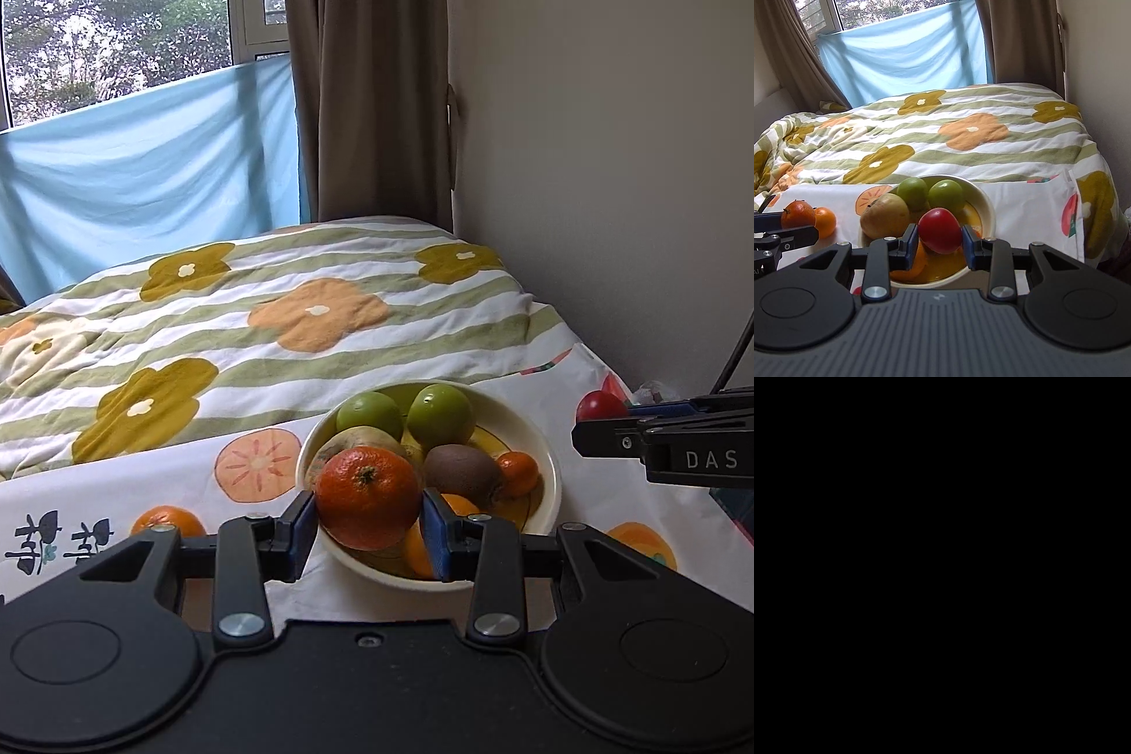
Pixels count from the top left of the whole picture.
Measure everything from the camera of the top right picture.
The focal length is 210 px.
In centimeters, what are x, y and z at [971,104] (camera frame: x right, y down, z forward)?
(14.7, -41.7, 101.7)

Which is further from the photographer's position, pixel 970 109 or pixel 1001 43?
pixel 1001 43

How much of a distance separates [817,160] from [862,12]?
1178mm

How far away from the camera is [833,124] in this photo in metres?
1.18

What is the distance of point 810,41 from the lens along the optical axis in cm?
121.7

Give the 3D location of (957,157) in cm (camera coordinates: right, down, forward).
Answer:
(5.2, -10.7, 75.2)

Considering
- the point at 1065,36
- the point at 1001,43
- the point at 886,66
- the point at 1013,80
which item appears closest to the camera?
the point at 1065,36

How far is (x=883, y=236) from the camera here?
0.919ft

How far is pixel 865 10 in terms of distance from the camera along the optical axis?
112.3cm

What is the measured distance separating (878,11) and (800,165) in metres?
1.22

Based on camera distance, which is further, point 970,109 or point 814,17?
point 814,17

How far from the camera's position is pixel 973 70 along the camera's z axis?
4.597ft

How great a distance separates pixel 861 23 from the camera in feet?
3.94

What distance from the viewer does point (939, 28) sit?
1.21 metres

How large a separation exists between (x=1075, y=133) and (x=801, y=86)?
1.99 m

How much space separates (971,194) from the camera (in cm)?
33.5

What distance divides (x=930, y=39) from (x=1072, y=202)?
1.48m
